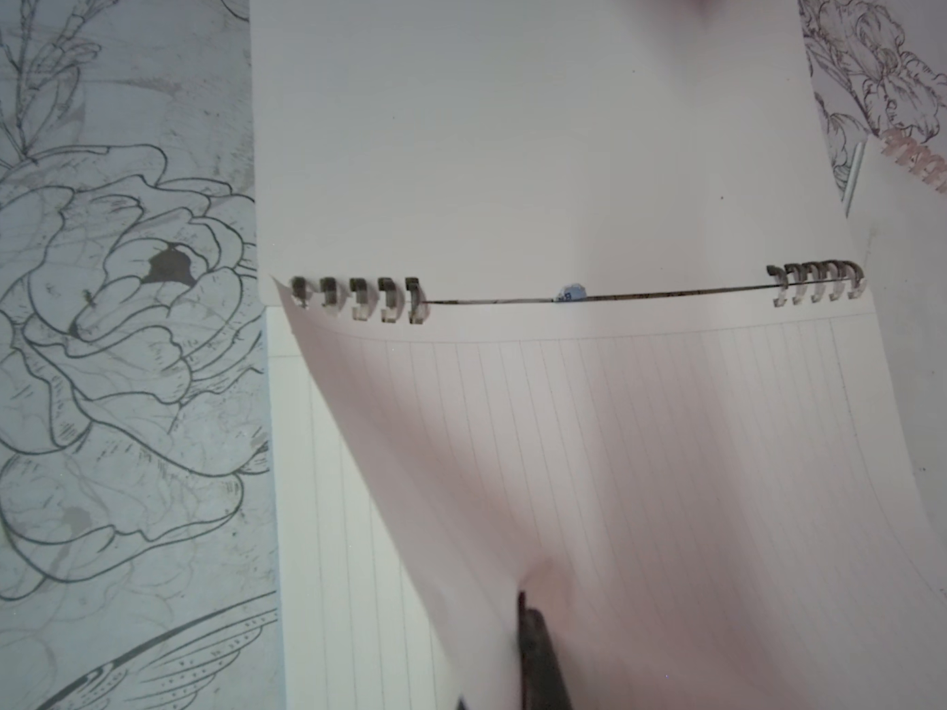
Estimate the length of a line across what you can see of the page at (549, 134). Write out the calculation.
Physical size ≈ 27.1 cm
Edges: (256, 139), (820, 131)
Apparent size = sqrt((820 - 256)^2 + (139 - 131)^2) = 564 px
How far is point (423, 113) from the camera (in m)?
0.186
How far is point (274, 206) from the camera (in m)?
0.172
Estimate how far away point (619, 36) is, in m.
0.214
